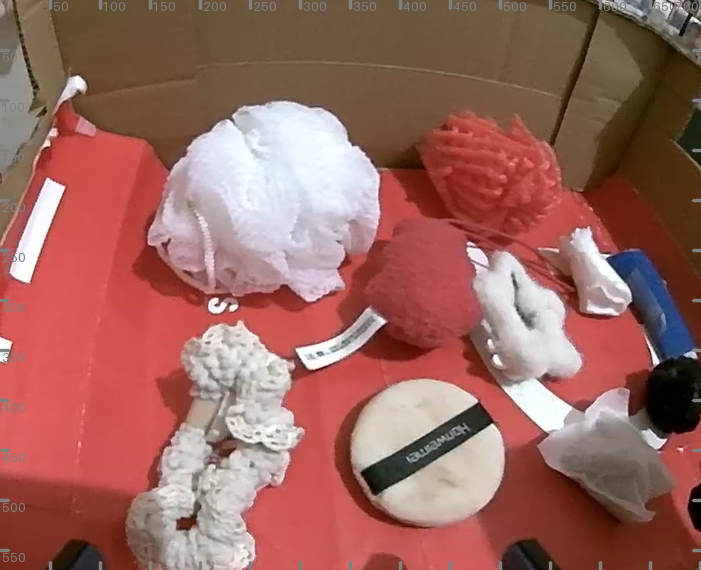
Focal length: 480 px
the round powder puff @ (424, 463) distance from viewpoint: 14.8 cm
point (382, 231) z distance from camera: 24.7 cm
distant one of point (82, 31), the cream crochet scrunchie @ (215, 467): point (82, 31)
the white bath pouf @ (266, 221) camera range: 17.3 cm
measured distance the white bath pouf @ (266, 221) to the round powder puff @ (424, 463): 10.1 cm
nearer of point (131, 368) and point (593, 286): point (131, 368)
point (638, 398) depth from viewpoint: 20.2 cm
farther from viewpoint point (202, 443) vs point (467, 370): point (467, 370)
